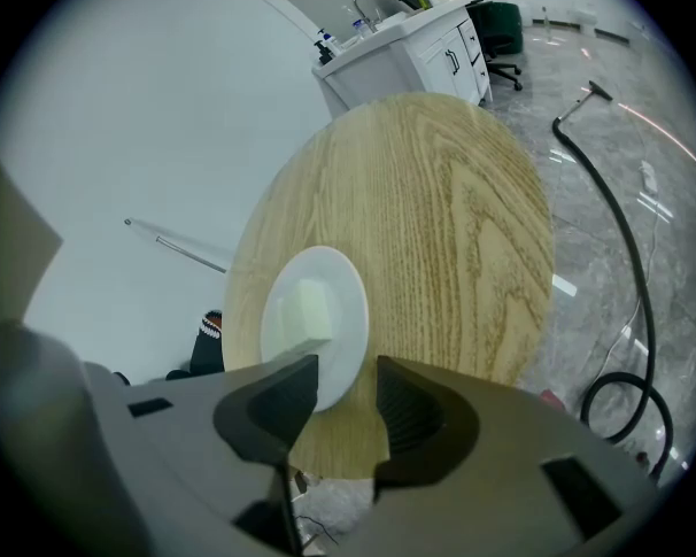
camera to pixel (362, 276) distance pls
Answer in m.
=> 0.14m
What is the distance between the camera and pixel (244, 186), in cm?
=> 64cm
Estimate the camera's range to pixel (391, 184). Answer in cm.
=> 14cm
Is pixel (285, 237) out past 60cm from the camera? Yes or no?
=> No
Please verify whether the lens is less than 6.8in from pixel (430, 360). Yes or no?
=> Yes
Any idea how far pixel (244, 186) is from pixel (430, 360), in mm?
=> 871mm
